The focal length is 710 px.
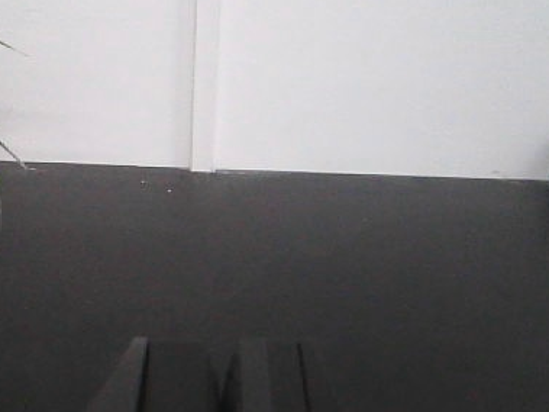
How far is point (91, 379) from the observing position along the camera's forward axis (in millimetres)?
423

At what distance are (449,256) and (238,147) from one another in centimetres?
29.5

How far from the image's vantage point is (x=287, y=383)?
10.3 cm

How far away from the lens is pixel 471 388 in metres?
0.45

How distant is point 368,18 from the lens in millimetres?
805

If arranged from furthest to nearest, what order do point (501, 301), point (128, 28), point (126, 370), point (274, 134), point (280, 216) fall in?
1. point (274, 134)
2. point (128, 28)
3. point (280, 216)
4. point (501, 301)
5. point (126, 370)

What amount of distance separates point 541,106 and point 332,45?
10.16 inches

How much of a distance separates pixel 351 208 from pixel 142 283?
0.28 m

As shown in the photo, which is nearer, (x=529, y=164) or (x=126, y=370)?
(x=126, y=370)

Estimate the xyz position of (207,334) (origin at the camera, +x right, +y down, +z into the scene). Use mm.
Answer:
(-45, 87, 485)

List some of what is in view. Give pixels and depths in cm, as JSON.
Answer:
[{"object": "matte black tabletop", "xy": [462, 328], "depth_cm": 52.3}, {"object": "white wall", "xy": [404, 22], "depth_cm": 81.1}]

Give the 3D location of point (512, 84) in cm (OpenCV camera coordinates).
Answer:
(27.2, -13.9, 85.0)

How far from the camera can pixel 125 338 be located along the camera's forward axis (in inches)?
18.58

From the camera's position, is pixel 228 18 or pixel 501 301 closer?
pixel 501 301

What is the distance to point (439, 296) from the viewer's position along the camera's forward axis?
0.57 metres

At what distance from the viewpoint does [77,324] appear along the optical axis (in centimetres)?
48.3

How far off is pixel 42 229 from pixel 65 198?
0.09 metres

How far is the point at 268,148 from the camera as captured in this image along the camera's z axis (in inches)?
33.21
